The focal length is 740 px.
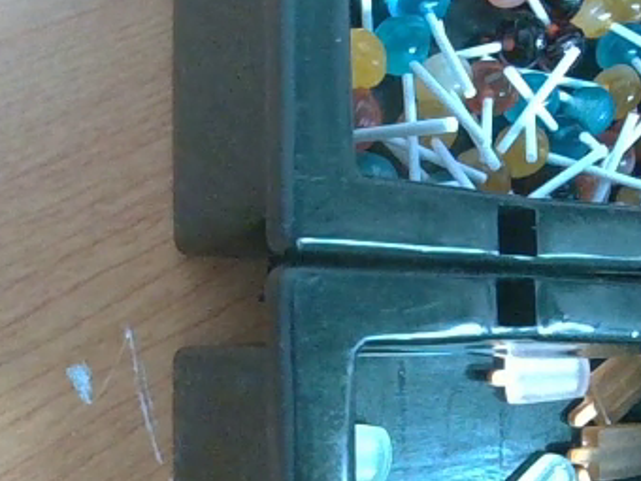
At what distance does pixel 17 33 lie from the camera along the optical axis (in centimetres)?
15.1

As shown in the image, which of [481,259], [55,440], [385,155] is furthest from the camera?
[385,155]

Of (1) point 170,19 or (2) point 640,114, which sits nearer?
(1) point 170,19

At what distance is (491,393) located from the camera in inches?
7.34

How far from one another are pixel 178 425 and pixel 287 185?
0.261ft

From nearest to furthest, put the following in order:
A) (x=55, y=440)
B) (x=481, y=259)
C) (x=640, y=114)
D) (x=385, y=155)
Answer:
(x=481, y=259) → (x=55, y=440) → (x=385, y=155) → (x=640, y=114)

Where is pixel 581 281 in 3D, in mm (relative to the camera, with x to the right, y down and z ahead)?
(37, 6, 104)

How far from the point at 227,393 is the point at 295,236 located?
44mm

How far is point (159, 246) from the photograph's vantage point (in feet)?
0.519

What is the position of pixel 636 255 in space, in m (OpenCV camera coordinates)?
(0.046, 0.002, 0.108)

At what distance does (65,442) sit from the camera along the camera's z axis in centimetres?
14.4

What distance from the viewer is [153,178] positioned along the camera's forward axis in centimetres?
15.9

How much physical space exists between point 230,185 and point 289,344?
0.039 metres

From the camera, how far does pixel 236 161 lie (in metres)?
0.113

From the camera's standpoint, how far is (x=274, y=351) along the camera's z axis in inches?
3.39

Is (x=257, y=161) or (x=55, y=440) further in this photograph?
(x=55, y=440)

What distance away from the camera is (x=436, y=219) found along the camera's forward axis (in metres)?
0.094

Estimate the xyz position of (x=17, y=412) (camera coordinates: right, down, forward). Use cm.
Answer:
(-5.9, 3.3, 14.0)

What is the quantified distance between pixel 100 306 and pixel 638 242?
0.102 metres

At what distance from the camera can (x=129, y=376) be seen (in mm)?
151

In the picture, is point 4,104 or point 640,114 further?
point 640,114

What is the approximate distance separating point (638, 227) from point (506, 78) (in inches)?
2.92

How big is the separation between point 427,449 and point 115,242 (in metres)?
0.088
